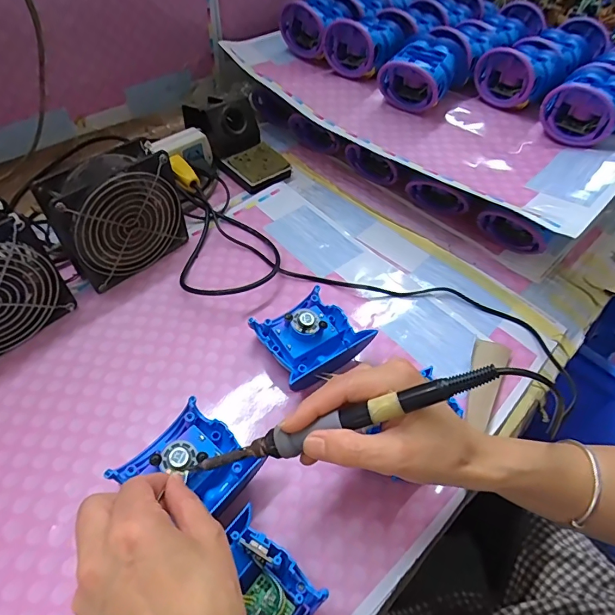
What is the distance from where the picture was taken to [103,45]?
0.541m

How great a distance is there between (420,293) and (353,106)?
28.3 centimetres

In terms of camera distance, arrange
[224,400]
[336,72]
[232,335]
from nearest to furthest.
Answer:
[224,400]
[232,335]
[336,72]

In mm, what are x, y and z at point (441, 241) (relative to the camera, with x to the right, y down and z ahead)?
(165, -81, 526)

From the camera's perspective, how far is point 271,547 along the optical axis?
283 millimetres

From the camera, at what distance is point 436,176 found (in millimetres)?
485

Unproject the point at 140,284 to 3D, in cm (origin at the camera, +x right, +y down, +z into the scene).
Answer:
(-18.3, -2.5, 46.7)

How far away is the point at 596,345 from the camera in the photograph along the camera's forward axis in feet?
2.523

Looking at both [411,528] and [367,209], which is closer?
[411,528]

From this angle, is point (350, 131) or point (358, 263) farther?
point (350, 131)

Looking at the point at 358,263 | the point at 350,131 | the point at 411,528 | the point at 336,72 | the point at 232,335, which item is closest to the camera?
the point at 411,528

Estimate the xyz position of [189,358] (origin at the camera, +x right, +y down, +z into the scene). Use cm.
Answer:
(-11.3, 4.8, 40.7)

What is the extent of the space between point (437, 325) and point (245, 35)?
55.5cm

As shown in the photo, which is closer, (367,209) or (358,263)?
(358,263)

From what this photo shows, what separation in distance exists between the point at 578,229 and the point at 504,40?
0.380 meters

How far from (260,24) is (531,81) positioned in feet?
1.385

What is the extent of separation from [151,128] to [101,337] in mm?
381

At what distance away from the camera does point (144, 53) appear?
58.9 cm

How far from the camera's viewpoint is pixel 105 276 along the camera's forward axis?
44.2cm

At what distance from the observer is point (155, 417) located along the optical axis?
37.1 centimetres

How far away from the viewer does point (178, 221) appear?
0.478 metres

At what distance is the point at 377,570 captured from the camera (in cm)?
30.5

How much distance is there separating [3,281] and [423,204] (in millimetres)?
469
